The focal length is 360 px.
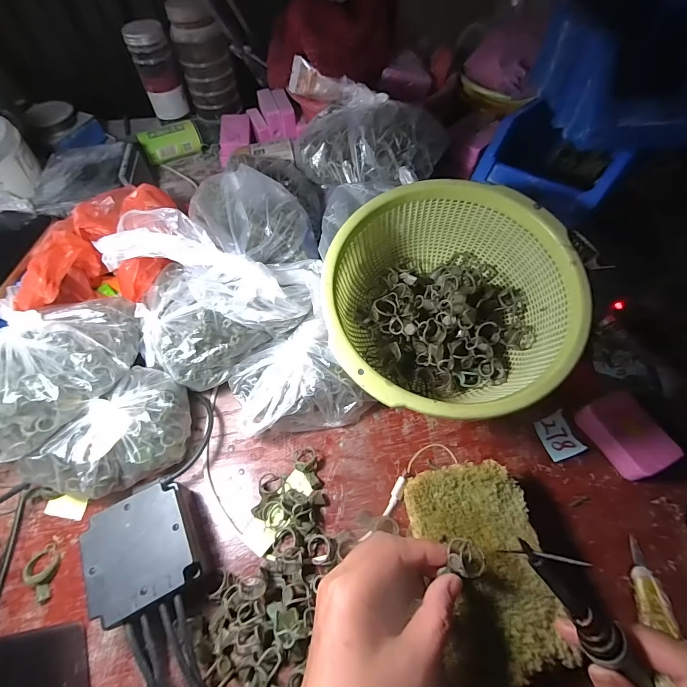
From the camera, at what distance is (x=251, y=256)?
1.068 feet

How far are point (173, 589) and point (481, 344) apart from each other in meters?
0.304

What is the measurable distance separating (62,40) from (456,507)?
1448mm

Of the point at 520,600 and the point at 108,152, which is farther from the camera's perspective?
the point at 108,152

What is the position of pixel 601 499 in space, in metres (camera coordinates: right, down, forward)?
(0.231, 0.140, 0.332)

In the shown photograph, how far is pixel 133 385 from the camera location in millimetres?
324

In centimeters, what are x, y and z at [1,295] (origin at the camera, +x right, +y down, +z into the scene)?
(-34.1, -4.8, 34.0)

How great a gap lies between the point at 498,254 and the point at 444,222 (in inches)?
2.30

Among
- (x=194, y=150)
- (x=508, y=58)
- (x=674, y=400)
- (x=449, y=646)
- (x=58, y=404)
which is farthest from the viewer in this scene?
(x=194, y=150)

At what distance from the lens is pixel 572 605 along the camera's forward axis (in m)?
0.199

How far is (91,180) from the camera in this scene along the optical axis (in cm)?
43.4

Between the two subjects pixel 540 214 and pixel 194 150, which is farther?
pixel 194 150

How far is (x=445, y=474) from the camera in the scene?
29.9 cm

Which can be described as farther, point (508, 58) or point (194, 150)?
point (194, 150)

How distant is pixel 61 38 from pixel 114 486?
4.216ft

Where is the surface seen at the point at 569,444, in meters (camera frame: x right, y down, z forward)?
(0.216, 0.097, 0.353)

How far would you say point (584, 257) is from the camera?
0.379 metres

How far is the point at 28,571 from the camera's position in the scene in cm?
28.8

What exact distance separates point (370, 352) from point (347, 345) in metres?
0.059

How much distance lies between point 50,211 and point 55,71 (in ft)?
3.200

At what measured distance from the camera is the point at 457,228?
34.1cm

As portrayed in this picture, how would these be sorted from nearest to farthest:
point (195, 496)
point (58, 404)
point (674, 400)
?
point (58, 404) < point (195, 496) < point (674, 400)

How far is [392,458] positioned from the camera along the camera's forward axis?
0.345 metres
